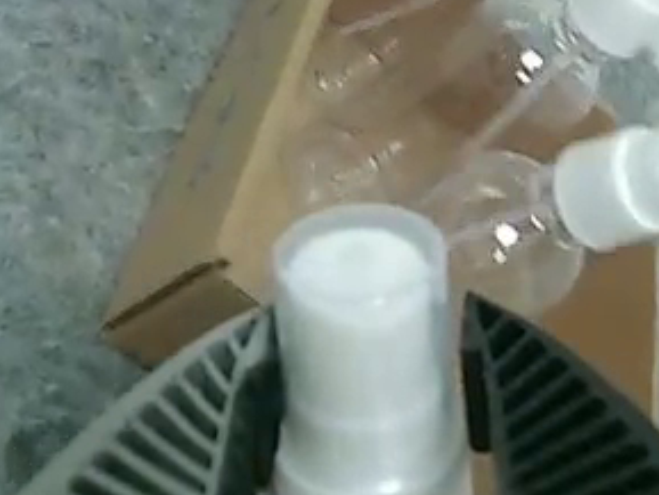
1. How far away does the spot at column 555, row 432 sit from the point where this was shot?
It's 0.106 metres away.
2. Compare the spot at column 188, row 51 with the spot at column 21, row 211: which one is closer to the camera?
Looks like the spot at column 21, row 211.
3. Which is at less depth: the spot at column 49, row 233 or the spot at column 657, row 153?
The spot at column 657, row 153 is closest.
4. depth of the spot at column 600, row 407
It's 0.108 metres away.
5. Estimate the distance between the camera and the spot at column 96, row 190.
It's about 0.301 metres away.
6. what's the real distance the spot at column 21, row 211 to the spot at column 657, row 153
They're about 0.165 metres apart.
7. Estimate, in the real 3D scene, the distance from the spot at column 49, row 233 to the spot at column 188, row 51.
It comes to 0.090 metres.
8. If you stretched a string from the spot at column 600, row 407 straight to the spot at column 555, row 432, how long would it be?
Straight line: 0.006 metres.
